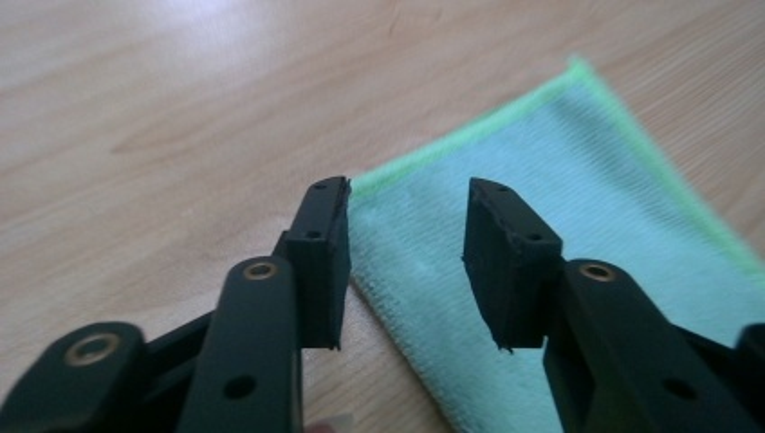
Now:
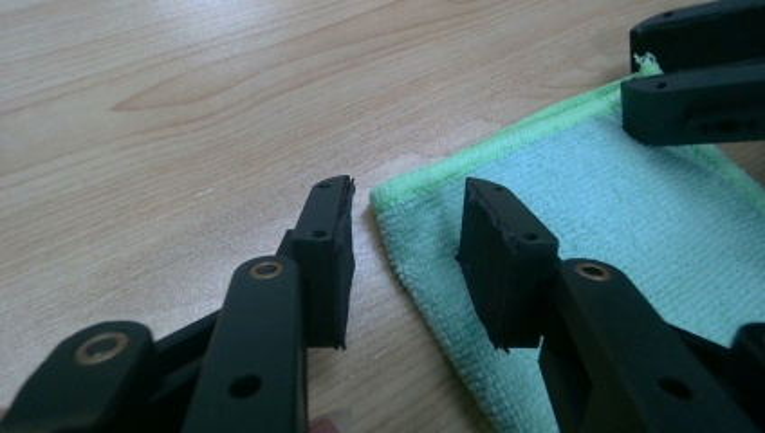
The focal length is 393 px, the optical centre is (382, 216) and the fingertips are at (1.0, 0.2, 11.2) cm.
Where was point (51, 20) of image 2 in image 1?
[60, 84]
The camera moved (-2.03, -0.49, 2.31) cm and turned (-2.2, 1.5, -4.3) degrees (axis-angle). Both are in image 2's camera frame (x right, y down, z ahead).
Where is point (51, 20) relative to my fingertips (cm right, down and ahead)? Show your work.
Same point in image 1: (60, 84)
Lens distortion: small
With the camera's turn undone = (60, 84) rotated by (2.2, -1.5, 4.3) degrees = (49, 39)
Disparity in y = 39 - 20 = 19 px
Pixels from centre = 39 - 216 = -177 px
Depth = (focal length * move down - pixels from centre * move ahead) / disparity = (393 * (-0.49) - (-177) * 2.31) / 19 = (-192.57 - (-408.87)) / 19 = 216.3 / 19 = 11.4 cm
Right of the camera = (x - centre x) * depth / focal length = (51 - 382) * 11.4 / 393 = -9.6 cm
Down from the camera = (y - centre y) * depth / focal length = (20 - 216) * 11.4 / 393 = -5.7 cm
Offset = (right, down, depth) - fingertips = (-9.6, -5.7, 11.4) - (1.0, 0.2, 11.2) = (-10.6, -5.9, 0.2) cm
Between the fingers? no
